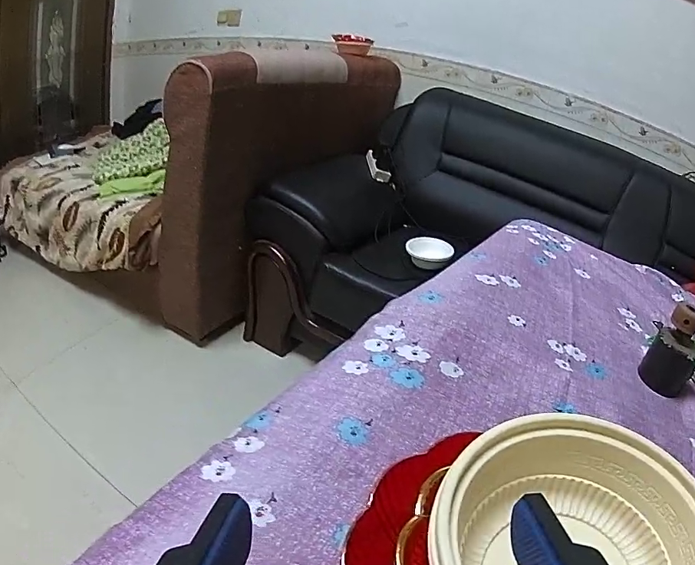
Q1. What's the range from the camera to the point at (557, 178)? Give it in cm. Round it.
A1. Around 140 cm.

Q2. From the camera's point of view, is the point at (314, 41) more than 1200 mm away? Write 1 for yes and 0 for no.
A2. 1

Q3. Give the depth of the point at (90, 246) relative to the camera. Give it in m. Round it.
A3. Around 1.55 m.

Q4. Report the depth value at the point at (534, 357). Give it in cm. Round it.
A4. Around 41 cm.

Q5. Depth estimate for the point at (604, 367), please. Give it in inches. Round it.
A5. Around 17 in.

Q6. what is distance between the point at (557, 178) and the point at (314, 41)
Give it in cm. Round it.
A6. Around 126 cm.

